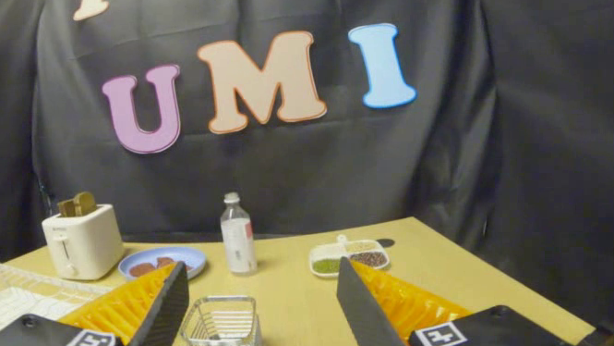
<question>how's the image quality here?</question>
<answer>it's a bit soft and grainy, but the main things are still easy to make out.</answer>
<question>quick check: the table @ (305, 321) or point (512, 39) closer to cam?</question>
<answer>The table @ (305, 321).</answer>
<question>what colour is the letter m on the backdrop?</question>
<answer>tan with an orange-brown edge</answer>
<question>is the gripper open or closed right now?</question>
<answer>it's open, with a wide gap between the two jaws.</answer>
